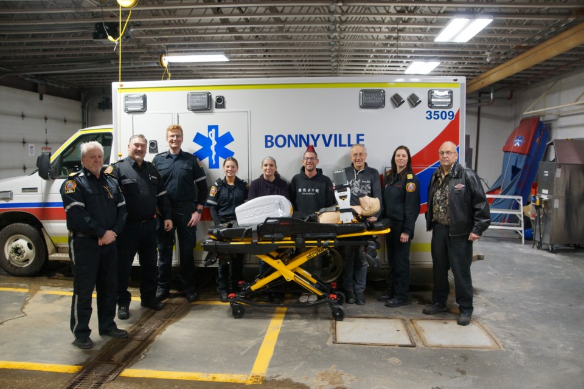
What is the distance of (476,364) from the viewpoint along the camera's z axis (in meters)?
3.30

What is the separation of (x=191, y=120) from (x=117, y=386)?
294cm

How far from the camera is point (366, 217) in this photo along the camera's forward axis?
416cm

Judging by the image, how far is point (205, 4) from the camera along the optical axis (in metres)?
6.32

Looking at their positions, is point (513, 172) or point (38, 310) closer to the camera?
point (38, 310)

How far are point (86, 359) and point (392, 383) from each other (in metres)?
2.53

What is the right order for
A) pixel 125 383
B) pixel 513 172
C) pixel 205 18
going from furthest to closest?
pixel 513 172, pixel 205 18, pixel 125 383

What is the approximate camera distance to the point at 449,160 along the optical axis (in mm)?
4113

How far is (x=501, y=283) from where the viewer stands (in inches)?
223

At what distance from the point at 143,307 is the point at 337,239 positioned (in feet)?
7.71

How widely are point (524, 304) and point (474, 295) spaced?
57 centimetres

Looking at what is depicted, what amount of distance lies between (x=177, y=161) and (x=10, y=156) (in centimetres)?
920

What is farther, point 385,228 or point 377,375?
point 385,228

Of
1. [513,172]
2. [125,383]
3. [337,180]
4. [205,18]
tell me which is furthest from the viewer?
[513,172]

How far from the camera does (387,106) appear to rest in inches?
184

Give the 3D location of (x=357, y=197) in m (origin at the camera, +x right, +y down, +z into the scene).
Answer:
(0.72, 0.04, 4.43)

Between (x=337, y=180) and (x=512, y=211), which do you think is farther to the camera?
(x=512, y=211)

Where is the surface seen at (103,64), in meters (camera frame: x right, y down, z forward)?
(-4.71, -3.24, 10.06)

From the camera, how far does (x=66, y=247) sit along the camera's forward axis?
5727mm

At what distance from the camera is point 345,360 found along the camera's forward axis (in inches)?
133

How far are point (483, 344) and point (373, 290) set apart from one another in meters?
1.65

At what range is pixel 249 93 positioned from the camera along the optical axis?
473cm

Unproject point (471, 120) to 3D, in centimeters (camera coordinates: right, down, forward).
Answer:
(598, -248, 1345)
